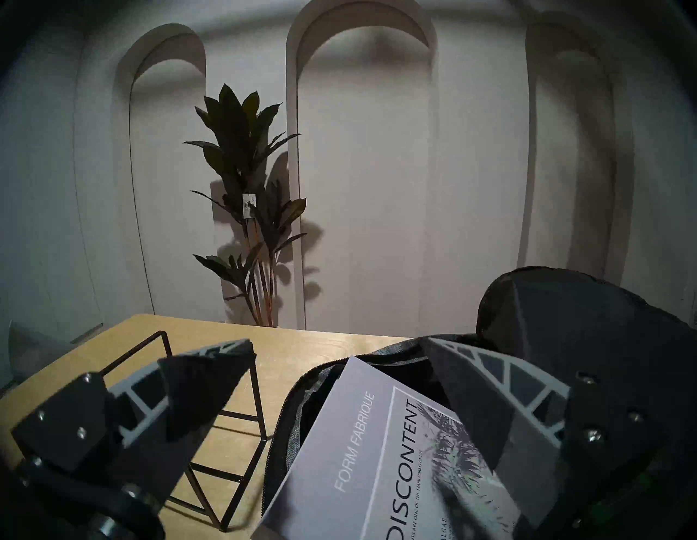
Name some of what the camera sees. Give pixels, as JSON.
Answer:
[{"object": "white book", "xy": [377, 452]}]

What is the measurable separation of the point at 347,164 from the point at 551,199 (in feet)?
4.172

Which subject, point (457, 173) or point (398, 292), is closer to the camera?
point (457, 173)

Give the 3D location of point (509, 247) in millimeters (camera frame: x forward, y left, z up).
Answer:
(1403, -921, 120)

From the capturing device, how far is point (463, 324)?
1564 millimetres

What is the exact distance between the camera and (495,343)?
25.0 cm

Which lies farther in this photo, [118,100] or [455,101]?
[118,100]

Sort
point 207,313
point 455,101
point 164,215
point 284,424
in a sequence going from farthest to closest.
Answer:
point 207,313 → point 164,215 → point 455,101 → point 284,424

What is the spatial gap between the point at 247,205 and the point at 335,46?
3.526 feet

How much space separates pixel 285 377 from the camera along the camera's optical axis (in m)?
0.406

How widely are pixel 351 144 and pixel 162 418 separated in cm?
166.6

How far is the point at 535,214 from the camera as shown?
150.4 centimetres

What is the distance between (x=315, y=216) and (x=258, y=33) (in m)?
1.089

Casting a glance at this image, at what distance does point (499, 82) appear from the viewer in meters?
1.184

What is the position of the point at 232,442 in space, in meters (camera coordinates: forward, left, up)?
(0.290, 0.133, -0.208)

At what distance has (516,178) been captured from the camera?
130.2 cm

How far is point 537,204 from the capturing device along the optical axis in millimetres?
1486

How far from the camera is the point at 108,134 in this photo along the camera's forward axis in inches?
57.16
